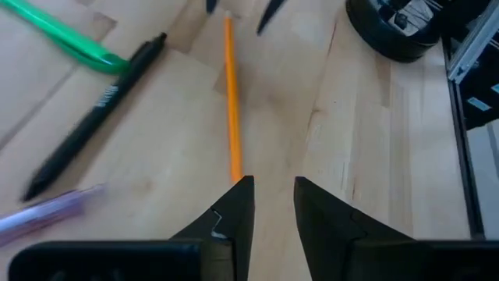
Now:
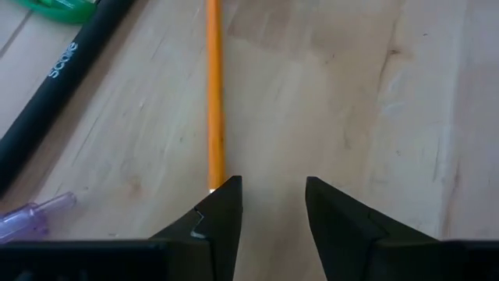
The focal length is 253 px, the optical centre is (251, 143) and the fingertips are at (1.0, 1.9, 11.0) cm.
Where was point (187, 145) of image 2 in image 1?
[186, 157]
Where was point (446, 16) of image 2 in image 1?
[347, 92]
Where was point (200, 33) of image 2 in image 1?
[195, 88]
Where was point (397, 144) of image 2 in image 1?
[318, 167]
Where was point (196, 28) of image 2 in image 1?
[193, 85]
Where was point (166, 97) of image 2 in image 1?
[172, 126]
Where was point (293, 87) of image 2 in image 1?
[255, 126]
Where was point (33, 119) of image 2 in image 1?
[83, 132]
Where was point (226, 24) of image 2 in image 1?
[212, 84]
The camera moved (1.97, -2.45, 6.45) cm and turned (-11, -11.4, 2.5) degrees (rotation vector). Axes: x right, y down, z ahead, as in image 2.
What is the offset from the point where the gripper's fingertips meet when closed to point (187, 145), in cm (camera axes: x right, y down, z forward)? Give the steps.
In image 1: (186, 157)
Lens distortion: small
Without the rotation = (186, 157) rotated by (11, 11.4, -2.5) degrees = (237, 110)
Parallax in x = 237 - 187 = 50 px
Pixels from centre = 237 - 251 = -14 px
Depth = (focal length × move right - pixels from centre × move ahead) / parallax = (253 × 1.97 - (-14) × 6.45) / 50 = (498.41 - (-90.3)) / 50 = 588.71 / 50 = 11.8 cm
Right of the camera = (x - centre x) × depth / focal length = (187 - 251) × 11.8 / 253 = -3.0 cm
Down from the camera = (y - centre y) × depth / focal length = (145 - 143) × 11.8 / 253 = 0.1 cm
From the fingertips = (right, down, depth) - fingertips = (-3.0, 0.1, 11.8) - (1.0, 1.9, 11.0) = (-4.0, -1.8, 0.8) cm
Between the fingers? maybe
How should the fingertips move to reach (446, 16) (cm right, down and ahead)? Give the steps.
In image 1: (347, 92)
Lens distortion: small
Without the rotation = (347, 92) rotated by (11, 11.4, -2.5) degrees = (415, 24)
Parallax in x = 415 - 446 = -31 px
Pixels from centre = 415 - 251 = 164 px
Depth = (focal length × move right - pixels from centre × move ahead) / parallax = (253 × 1.97 - 164 × 6.45) / (-31) = (498.41 - 1057.8) / (-31) = -559.39 / (-31) = 18.0 cm
Right of the camera ≈ 14.0 cm
Down from the camera ≈ -9.2 cm
From the fingertips = (right, down, depth) - fingertips = (14.0, -9.2, 18.0) - (1.0, 1.9, 11.0) = (13.0, -11.1, 7.0) cm
Between the fingers? no
